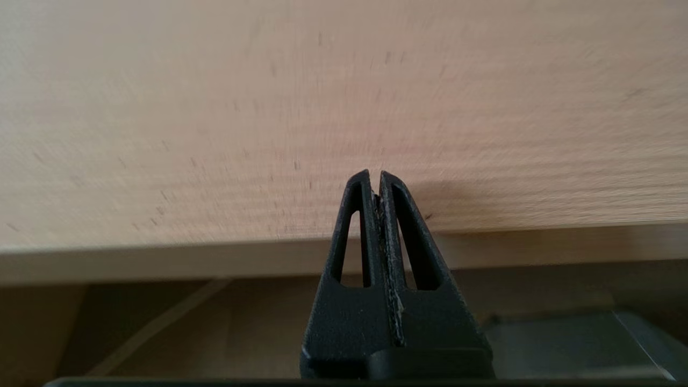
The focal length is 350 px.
Can you tell if the spot at (448, 229) is more than 6 cm away from the camera? Answer in JSON. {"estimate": true}
For the log: distance between the spot at (430, 191) and the spot at (448, 229)? (in centimetres) Answer in JSON. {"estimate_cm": 1.7}
The spot at (430, 191) — depth? (in centimetres) Answer in JSON. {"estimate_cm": 14.0}
